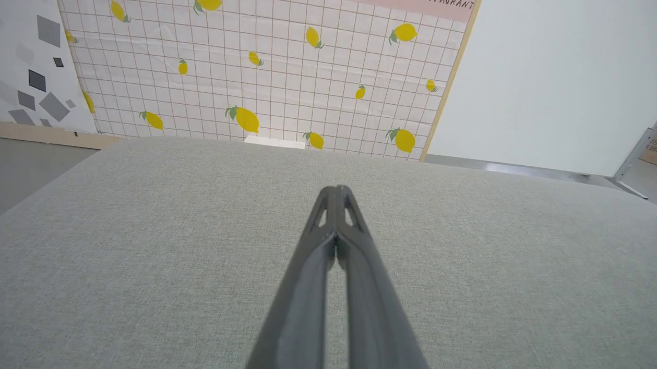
- If I'm looking through this camera, how far away is pixel column 96, row 199?
- 11.2 in
- Is pixel column 327, row 156 more remote from the camera than pixel column 162, row 83? Write 1 for yes and 0 for no.
- 0
- Distance from camera: which is greater, pixel column 584, row 110 or pixel column 168, row 240?
- Pixel column 584, row 110
- Is pixel column 599, row 177 less than 20 in away from where the picture was taken? Write 1 for yes and 0 for no.
- 0
- How far is pixel column 96, row 199 away from pixel column 206, row 162?
- 5.3 in
